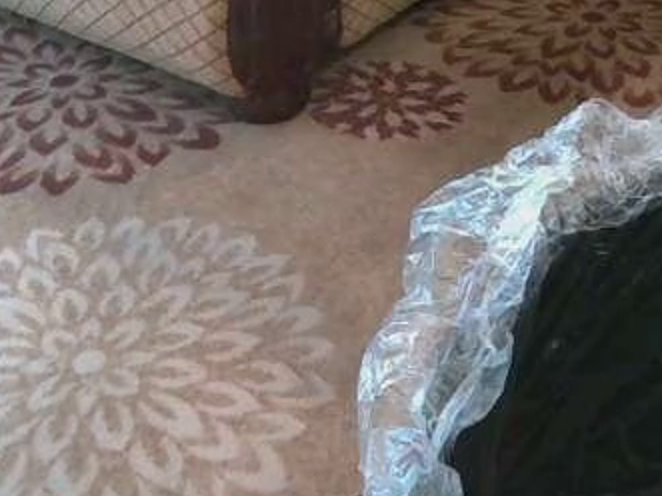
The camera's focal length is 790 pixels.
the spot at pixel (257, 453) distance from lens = 65 cm
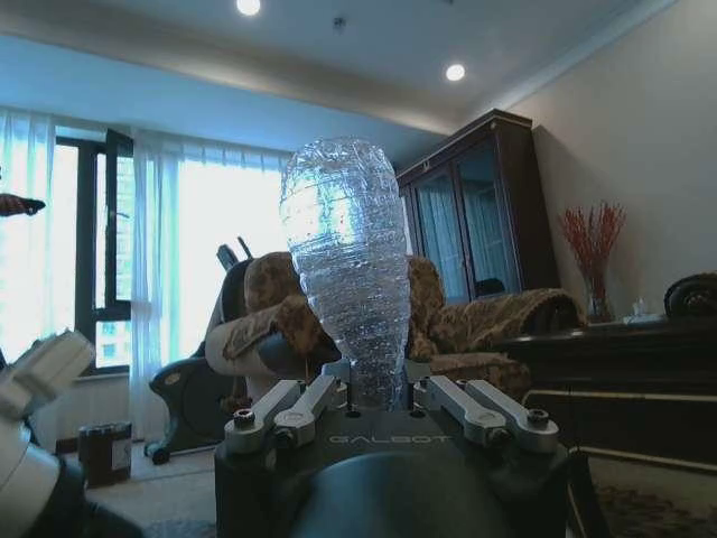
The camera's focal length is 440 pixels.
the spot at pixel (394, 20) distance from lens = 278 cm
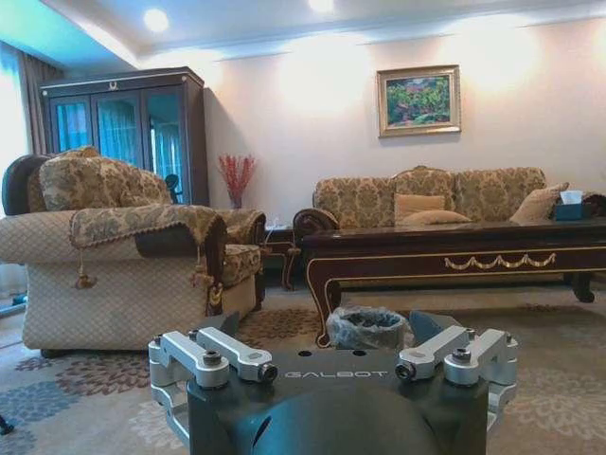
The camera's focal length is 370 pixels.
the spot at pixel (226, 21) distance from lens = 359 cm
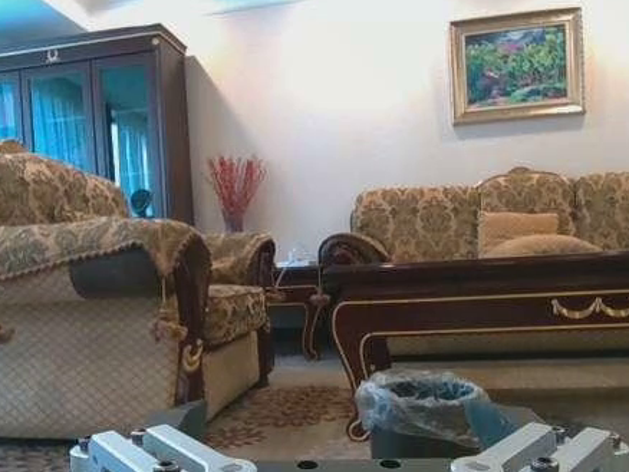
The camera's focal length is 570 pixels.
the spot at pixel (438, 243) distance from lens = 336 cm
